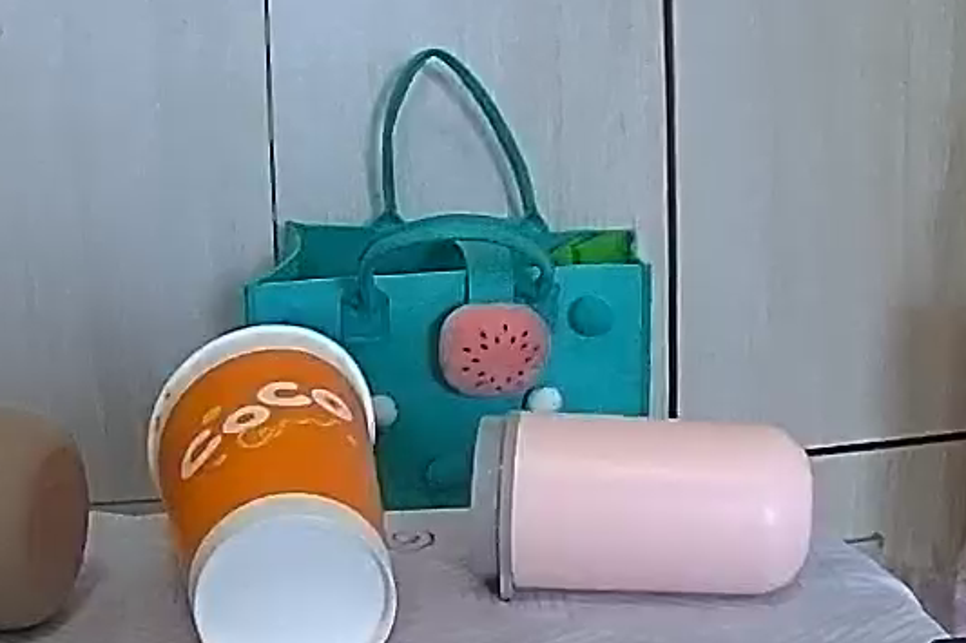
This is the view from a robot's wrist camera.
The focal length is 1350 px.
the pink cup located at (586, 499) width estimate: 6.0 centimetres
lens-to-pink cup located at (586, 499) distance: 45.3 centimetres
the pink cup located at (586, 499) long side: 11.6 centimetres
measured depth of the orange paper cup located at (263, 459): 41.5 centimetres
